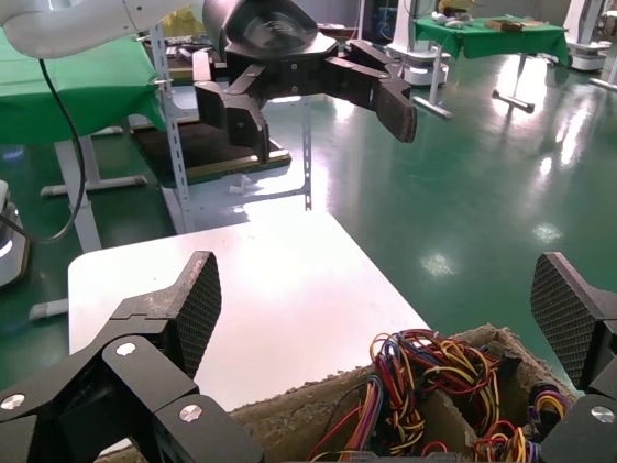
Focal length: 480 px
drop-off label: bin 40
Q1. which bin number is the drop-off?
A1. bin 40

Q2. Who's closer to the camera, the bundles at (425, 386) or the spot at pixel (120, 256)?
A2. bundles at (425, 386)

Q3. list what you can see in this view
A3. A white table, a box of colored wires, black gripper jaws, another robot arm with a gripper, green-covered tables and a metal rack on a shiny green floor.

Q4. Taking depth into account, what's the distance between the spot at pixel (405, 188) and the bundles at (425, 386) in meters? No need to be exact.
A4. 2.3

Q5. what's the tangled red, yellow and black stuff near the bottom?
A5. bundles of electrical wires

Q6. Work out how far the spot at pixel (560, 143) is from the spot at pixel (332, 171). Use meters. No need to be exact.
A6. 1.6

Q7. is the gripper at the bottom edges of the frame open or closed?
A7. open

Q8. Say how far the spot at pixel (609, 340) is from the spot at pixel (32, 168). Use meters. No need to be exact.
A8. 2.8

